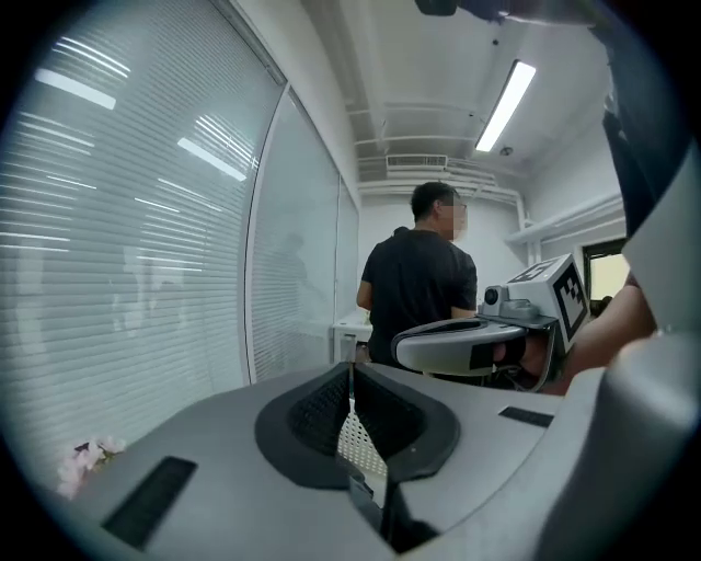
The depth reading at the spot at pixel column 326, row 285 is 1.5 m.
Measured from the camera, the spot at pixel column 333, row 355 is 1.6 m away.
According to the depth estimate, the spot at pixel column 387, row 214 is 2.8 m from the camera.
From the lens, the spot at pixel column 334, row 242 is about 1.6 m away.
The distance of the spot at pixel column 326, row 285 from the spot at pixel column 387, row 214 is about 2.1 m.
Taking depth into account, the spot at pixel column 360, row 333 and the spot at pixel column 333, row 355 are 0.4 m apart.
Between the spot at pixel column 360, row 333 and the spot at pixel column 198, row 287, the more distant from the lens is the spot at pixel column 360, row 333.
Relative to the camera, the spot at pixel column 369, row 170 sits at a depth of 2.7 m.
